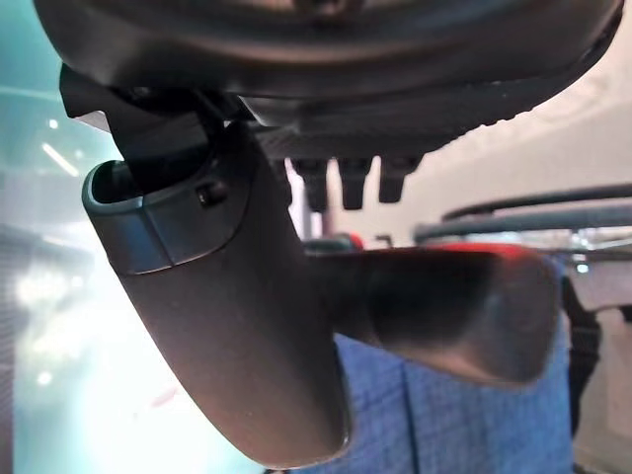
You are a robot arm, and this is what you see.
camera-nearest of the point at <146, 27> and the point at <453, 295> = point at <146, 27>
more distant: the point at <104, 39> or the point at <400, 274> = point at <400, 274>
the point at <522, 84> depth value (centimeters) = 6.0
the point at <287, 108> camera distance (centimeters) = 6.2
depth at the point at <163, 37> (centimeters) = 4.5
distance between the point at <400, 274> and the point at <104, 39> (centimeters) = 8.4
